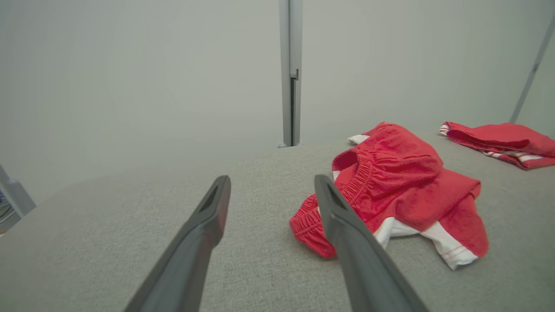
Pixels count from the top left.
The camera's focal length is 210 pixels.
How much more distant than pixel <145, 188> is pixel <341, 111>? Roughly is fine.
439 millimeters

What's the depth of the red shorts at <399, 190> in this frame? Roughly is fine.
248 millimeters

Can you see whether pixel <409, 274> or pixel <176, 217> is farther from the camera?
pixel <176, 217>

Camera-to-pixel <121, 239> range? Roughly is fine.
256 millimeters

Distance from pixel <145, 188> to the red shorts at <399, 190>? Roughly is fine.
384 millimeters

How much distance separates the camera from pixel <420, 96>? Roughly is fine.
824 millimeters

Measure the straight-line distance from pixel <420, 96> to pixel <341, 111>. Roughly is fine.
332 millimeters

